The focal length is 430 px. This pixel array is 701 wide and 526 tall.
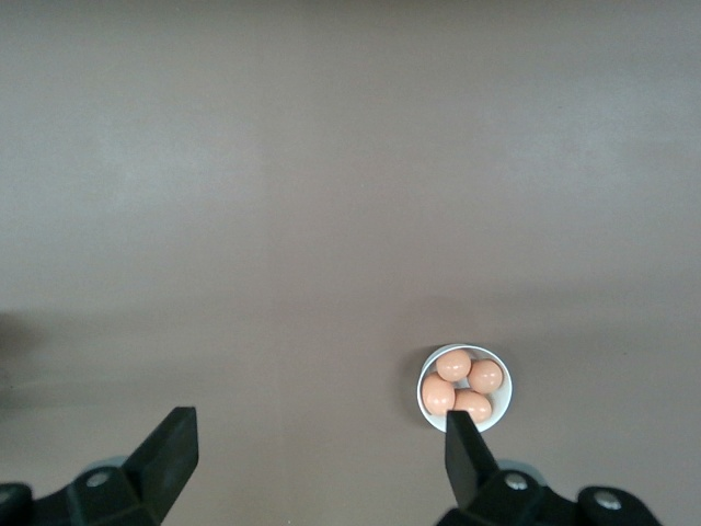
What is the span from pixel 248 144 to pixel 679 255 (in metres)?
0.576

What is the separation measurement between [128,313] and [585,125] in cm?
63.9

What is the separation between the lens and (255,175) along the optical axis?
538mm

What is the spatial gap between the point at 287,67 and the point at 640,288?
0.536m

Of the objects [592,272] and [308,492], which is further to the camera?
[308,492]

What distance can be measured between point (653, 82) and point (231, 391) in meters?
0.671

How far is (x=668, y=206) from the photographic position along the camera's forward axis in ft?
1.770

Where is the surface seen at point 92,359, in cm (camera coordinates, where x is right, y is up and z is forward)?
(-35.4, -12.9, 57.1)

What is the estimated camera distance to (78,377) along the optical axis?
22.60 inches

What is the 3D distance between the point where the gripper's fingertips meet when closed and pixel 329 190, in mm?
407

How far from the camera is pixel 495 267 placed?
55.1 cm

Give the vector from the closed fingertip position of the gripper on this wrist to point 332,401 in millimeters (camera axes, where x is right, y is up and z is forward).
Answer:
(-17, -126, 411)

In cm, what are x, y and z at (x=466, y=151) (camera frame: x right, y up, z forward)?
(14.2, 14.2, 53.3)

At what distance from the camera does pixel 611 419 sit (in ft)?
1.886

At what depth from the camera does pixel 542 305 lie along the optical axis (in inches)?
21.91

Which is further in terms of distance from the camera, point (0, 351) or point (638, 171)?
point (0, 351)

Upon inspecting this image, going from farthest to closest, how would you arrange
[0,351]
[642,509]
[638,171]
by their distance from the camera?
[0,351]
[638,171]
[642,509]

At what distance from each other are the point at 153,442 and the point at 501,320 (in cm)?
50.5

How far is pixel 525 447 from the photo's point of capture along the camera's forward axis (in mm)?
580

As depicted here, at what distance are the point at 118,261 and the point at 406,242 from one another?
37.8 centimetres

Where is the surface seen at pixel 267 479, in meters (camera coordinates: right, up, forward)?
(-0.119, -0.300, 0.589)

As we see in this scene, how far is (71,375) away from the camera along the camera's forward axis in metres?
0.574

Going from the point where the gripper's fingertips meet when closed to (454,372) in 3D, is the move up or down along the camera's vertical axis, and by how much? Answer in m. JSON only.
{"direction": "down", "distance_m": 0.071}

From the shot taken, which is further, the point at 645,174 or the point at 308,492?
the point at 308,492

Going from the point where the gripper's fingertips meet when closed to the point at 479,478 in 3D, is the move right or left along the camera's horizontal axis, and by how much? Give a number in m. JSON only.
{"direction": "right", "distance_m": 0.045}

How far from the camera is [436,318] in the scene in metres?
0.559

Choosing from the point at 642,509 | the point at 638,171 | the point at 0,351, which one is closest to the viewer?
the point at 642,509
